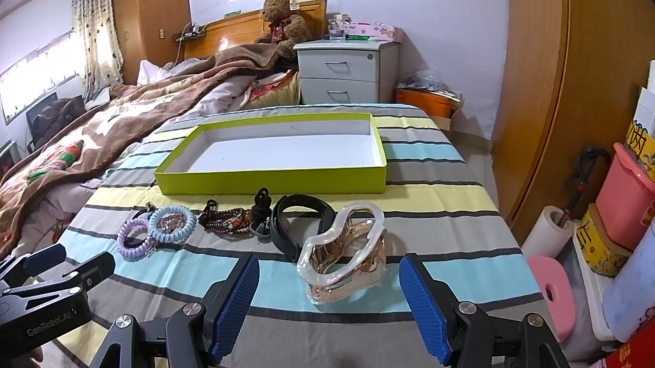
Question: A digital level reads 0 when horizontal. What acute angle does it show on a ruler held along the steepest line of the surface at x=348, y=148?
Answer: ~1°.

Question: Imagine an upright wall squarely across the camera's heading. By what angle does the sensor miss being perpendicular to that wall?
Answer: ~54°.

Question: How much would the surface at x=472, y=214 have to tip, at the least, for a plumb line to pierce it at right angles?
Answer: ~0°.

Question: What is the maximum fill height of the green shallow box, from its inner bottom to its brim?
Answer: ~3 cm.

